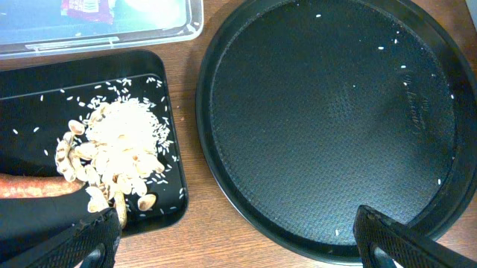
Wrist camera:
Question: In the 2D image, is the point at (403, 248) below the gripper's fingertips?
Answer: Yes.

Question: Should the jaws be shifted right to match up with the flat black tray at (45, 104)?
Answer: No

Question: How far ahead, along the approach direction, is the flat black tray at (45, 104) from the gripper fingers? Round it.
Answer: The forward distance from the fingertips along the gripper's axis to the flat black tray at (45, 104) is 19 centimeters.

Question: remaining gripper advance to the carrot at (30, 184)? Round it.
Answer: To be level with the carrot at (30, 184), the gripper must still advance 12 centimeters.

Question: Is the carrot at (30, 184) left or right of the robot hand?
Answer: Compared with the jaws, the carrot at (30, 184) is off to the left.

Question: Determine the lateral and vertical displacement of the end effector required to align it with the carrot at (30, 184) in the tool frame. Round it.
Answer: Aligning the claw with the carrot at (30, 184) in the gripper's own frame takes 21 centimeters to the left and 8 centimeters down.

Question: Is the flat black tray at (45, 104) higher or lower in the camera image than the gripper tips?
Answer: The flat black tray at (45, 104) is higher in the camera image.

